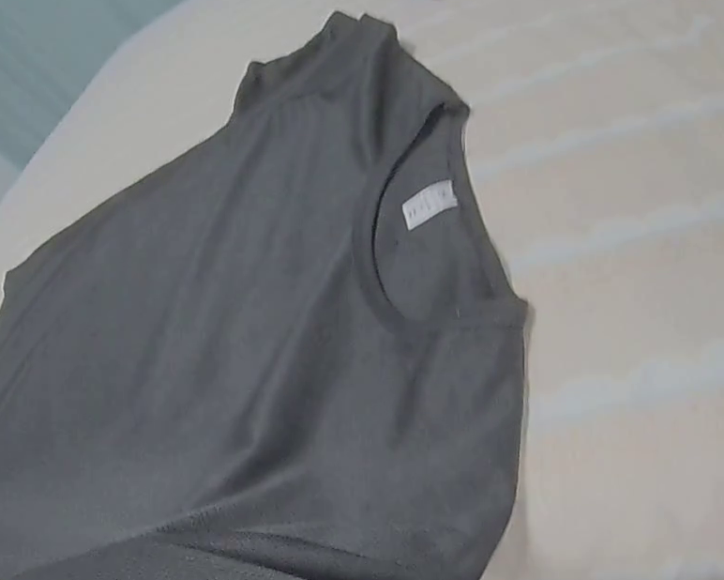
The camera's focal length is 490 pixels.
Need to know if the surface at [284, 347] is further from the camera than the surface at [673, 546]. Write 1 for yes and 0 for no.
1
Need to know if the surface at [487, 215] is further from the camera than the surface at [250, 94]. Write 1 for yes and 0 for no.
0
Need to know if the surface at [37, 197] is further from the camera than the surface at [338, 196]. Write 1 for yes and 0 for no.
1
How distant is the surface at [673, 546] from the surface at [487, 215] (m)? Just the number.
0.179
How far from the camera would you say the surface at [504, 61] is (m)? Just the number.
0.340
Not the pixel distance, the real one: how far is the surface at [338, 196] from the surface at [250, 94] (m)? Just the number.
0.231
